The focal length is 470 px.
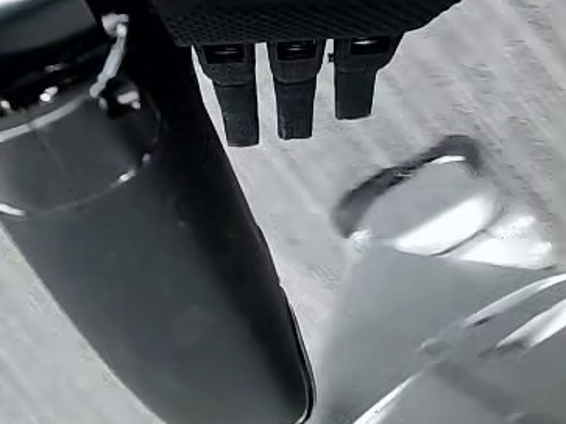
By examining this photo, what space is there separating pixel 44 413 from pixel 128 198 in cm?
99.9

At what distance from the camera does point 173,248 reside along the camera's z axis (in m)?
0.070

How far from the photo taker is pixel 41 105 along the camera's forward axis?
5.5 cm

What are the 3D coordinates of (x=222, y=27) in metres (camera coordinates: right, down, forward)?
(-0.009, -0.026, 0.066)

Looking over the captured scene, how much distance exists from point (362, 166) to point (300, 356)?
1.739ft

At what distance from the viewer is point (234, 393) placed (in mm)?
91

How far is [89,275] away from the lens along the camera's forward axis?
0.070 meters

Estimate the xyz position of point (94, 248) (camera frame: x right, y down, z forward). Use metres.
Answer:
(-0.028, 0.005, 0.067)

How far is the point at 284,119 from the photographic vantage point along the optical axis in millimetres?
164

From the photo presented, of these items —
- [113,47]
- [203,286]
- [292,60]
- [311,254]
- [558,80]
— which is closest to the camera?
[113,47]

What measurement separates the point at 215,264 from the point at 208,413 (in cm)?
3.7

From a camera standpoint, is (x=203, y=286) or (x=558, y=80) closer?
(x=203, y=286)

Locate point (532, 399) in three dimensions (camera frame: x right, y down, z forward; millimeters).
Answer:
(88, 66, 175)

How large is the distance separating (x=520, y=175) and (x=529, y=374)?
447mm

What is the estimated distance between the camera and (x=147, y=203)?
64mm

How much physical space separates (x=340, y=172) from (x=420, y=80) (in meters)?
0.146

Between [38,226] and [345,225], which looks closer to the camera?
[38,226]

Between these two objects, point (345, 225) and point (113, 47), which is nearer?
point (113, 47)

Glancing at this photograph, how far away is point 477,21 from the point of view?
1.806 ft

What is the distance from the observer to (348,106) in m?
0.155

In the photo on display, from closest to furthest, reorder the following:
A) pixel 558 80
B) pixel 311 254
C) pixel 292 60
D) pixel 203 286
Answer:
pixel 203 286
pixel 292 60
pixel 558 80
pixel 311 254

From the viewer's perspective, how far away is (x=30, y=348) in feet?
2.775

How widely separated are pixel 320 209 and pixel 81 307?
0.574 metres
